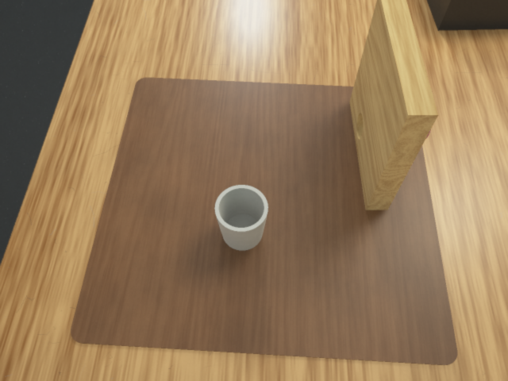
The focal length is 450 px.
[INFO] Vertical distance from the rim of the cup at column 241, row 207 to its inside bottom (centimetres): 5.0
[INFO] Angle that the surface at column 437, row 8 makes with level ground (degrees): 90
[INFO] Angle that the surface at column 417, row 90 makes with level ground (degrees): 0
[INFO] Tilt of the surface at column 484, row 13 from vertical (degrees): 0
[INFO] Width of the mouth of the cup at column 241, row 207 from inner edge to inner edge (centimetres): 4.6
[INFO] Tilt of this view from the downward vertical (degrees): 31
